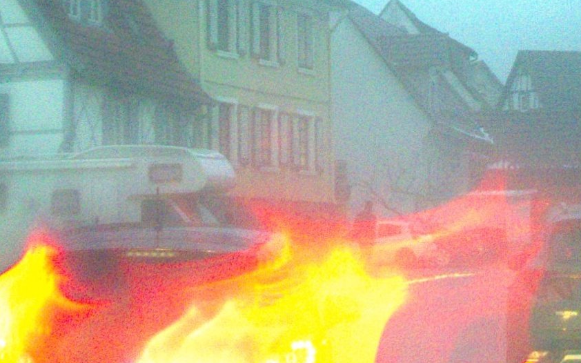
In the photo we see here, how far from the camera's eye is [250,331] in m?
9.67

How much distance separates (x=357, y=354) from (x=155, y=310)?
2.79ft

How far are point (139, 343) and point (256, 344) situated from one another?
48 cm

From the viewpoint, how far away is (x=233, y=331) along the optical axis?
959cm

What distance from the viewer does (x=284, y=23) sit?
62.2 m

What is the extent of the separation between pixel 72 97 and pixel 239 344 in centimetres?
4159

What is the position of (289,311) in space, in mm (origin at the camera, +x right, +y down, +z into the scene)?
(-4, 530, 9678)

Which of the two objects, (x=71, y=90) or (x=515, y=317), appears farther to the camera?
(x=71, y=90)

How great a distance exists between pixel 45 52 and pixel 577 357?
3514 cm

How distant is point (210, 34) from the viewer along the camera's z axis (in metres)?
57.8

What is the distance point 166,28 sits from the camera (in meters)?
57.2

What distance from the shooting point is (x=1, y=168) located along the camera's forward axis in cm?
4515

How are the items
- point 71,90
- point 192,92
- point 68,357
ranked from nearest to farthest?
point 68,357 → point 71,90 → point 192,92

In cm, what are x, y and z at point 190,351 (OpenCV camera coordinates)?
(-41, 69, 966)

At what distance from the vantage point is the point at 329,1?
6562 centimetres

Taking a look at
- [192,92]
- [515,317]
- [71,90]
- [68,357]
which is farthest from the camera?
[192,92]

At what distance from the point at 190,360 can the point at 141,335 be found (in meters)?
0.23

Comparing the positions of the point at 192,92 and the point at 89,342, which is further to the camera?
the point at 192,92

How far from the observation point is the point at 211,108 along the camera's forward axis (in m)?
57.7

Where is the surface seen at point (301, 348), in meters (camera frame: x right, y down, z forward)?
(0.05, 0.68, 9.72)

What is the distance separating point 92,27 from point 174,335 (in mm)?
42694

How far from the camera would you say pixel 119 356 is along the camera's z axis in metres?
9.61
